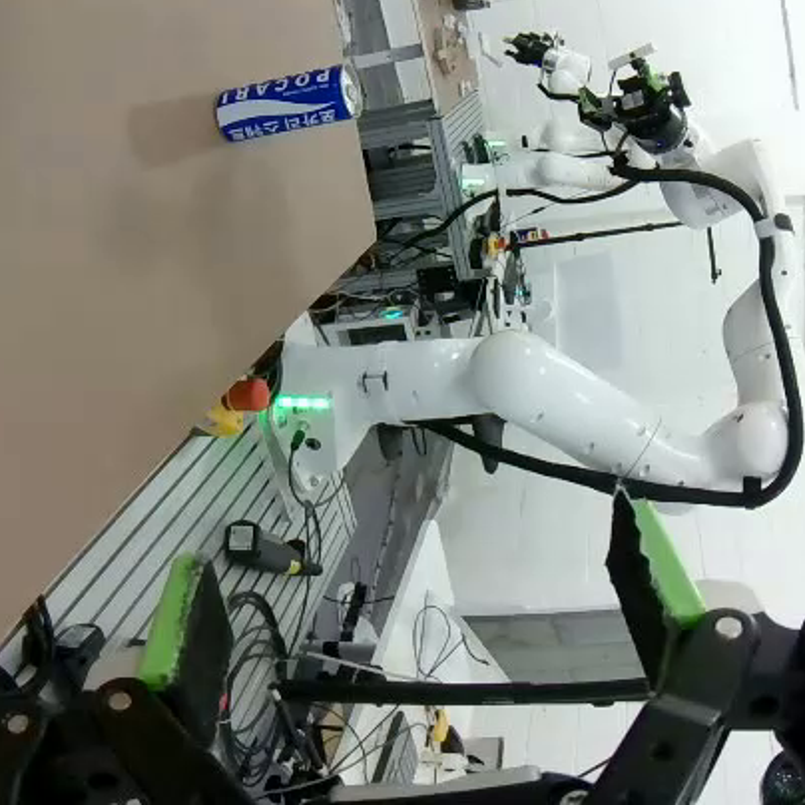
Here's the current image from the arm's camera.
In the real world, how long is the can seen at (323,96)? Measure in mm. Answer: around 137 mm
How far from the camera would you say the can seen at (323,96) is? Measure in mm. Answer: around 630 mm
